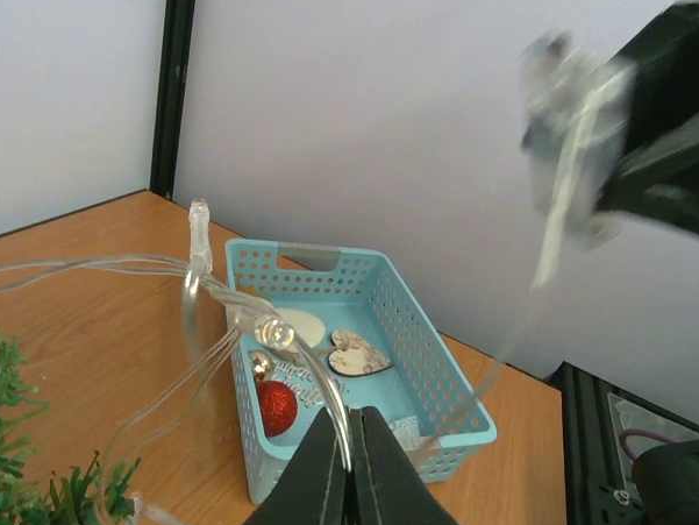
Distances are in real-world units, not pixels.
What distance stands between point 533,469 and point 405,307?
0.219 meters

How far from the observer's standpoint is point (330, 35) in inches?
24.41

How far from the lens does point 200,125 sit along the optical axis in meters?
0.750

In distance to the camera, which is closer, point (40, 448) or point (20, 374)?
point (40, 448)

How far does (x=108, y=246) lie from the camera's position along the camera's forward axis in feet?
1.942

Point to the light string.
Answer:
[275,332]

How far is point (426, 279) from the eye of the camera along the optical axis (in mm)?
701

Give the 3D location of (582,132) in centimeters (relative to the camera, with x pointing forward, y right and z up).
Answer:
(13.3, 6.8, 3.8)

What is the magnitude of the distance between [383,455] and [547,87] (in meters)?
0.117

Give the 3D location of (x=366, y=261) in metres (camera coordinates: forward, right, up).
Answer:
(0.601, 0.023, 0.001)

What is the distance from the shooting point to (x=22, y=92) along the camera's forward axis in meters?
0.527

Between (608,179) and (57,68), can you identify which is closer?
(608,179)

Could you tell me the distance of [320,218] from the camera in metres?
0.729

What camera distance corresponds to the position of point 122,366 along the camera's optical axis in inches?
17.15

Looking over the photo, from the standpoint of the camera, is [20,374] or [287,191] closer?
[20,374]

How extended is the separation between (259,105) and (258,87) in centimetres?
2.5

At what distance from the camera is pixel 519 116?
1.872ft

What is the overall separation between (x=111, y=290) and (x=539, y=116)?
0.515 metres
